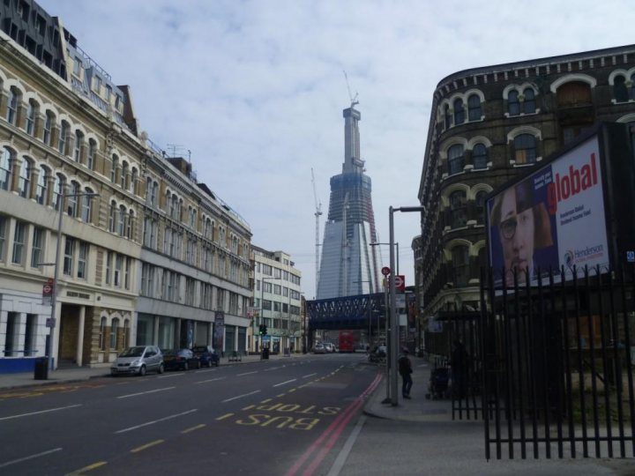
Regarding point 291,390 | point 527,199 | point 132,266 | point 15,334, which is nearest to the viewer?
point 527,199

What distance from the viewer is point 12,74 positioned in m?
30.7

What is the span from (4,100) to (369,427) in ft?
86.0

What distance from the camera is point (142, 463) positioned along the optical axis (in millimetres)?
9047

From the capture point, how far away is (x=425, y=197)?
5728 cm

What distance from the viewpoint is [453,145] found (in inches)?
1547

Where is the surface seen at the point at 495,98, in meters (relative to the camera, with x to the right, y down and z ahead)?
(11.55, -9.08, 38.22)

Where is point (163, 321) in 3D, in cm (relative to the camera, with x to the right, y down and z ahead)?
(-1340, 725, 5119)

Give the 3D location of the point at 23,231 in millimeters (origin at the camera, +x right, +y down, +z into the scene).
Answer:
(-16067, -361, 32125)

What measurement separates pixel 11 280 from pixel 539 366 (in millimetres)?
26593

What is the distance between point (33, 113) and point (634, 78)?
3540 centimetres

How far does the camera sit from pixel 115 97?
4834 cm

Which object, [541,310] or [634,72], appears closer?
[541,310]

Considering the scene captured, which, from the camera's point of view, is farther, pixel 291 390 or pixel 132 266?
pixel 132 266

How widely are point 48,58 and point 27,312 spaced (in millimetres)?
16244

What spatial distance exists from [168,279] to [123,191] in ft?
37.5

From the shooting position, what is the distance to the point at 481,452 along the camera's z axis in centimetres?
1005

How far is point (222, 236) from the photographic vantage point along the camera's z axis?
66500mm

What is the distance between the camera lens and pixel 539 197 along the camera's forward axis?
15383mm

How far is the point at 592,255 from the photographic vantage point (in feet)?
42.0

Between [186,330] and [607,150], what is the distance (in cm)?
4893

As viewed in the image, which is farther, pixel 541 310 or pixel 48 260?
pixel 48 260

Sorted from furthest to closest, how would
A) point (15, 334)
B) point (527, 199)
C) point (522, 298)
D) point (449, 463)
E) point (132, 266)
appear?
point (132, 266), point (15, 334), point (527, 199), point (522, 298), point (449, 463)
